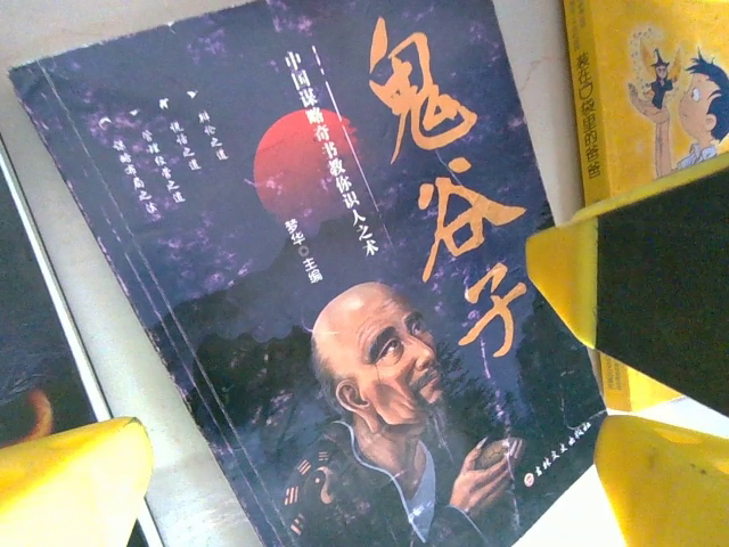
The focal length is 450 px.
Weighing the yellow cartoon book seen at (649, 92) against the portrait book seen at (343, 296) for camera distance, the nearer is the portrait book.
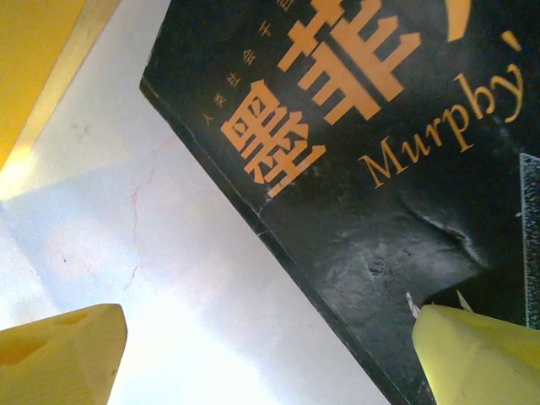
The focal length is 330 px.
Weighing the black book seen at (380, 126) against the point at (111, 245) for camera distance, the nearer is the black book seen at (380, 126).
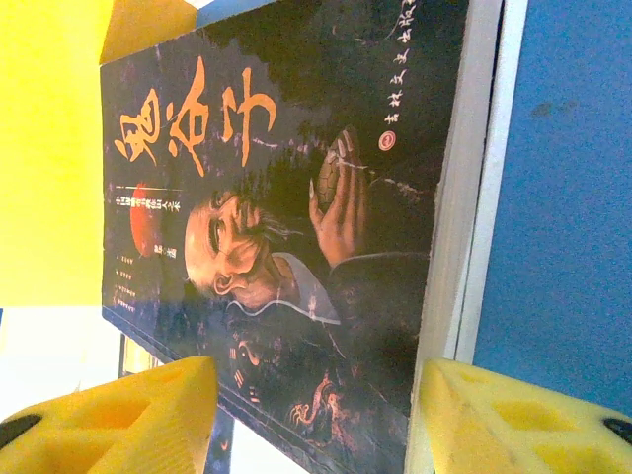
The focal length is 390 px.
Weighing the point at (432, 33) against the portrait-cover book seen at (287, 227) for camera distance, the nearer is the point at (432, 33).
